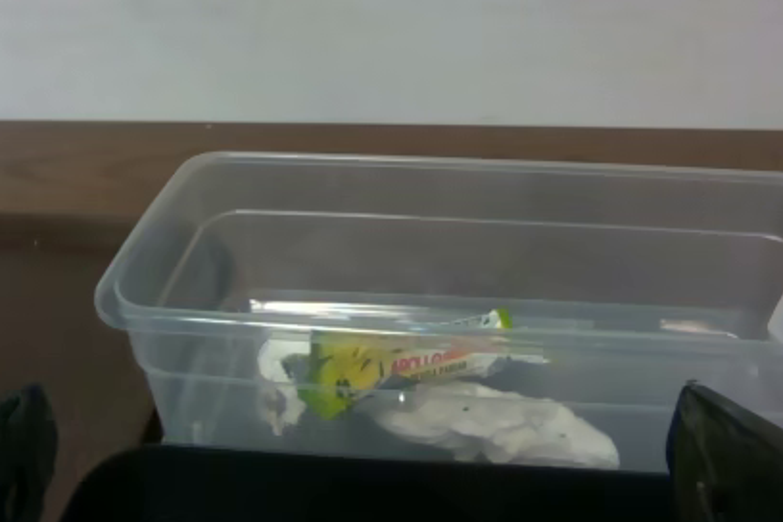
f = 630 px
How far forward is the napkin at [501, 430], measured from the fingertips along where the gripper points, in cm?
11 centimetres

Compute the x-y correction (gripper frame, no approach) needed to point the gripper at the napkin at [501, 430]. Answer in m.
0.06 metres right, 0.11 metres down

